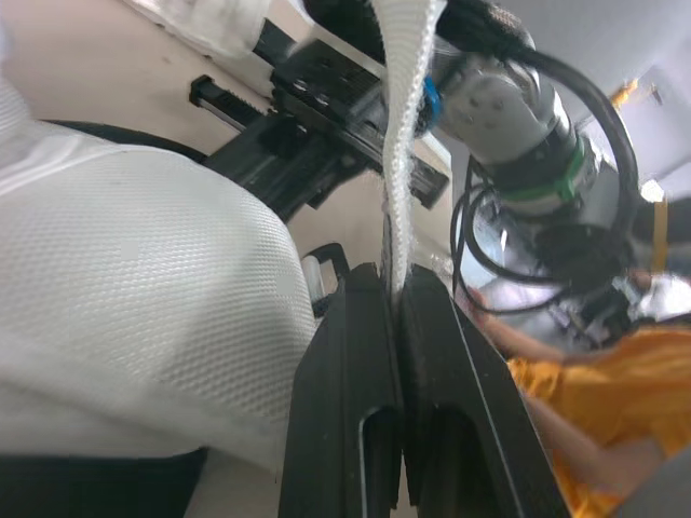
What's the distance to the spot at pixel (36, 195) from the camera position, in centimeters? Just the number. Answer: 8.1
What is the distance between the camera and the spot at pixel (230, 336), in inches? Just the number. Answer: 3.1
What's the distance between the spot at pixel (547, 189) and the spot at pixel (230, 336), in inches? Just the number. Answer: 9.4
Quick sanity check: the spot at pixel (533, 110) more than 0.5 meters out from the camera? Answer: no
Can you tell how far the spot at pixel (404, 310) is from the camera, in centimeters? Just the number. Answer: 7.1
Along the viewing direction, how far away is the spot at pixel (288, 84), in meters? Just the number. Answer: 0.157
